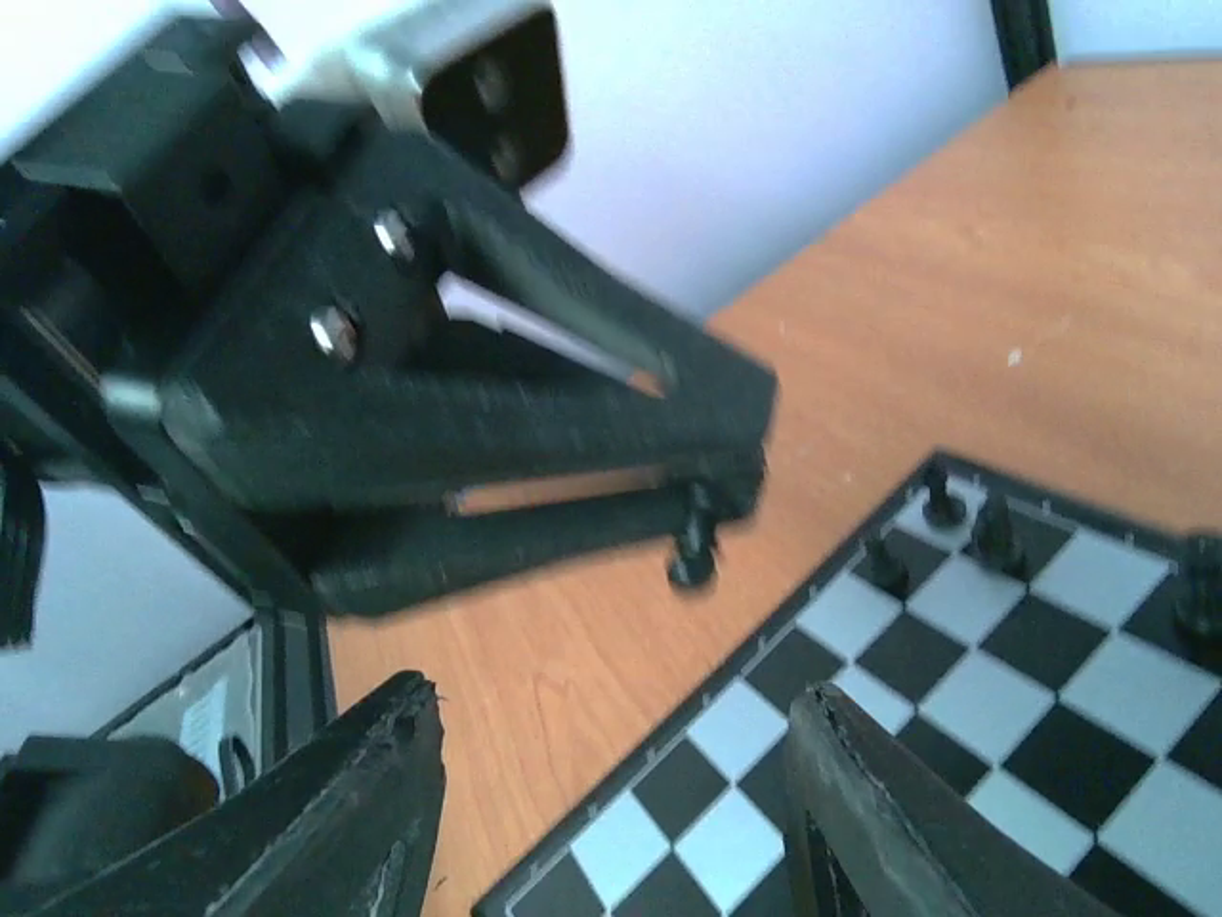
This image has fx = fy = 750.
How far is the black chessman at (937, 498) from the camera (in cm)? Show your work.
Real span: about 2.4 cm
Opposite edges: (924, 476), (954, 526)
Span in the image = sqrt((954 - 924)^2 + (526 - 476)^2) = 58 px
Distance from the camera = focal length * real span / span in the image = 750 * 2.4 / 58 = 31.0 cm
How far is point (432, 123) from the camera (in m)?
0.154
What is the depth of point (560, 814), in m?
0.321
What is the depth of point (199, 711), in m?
0.525
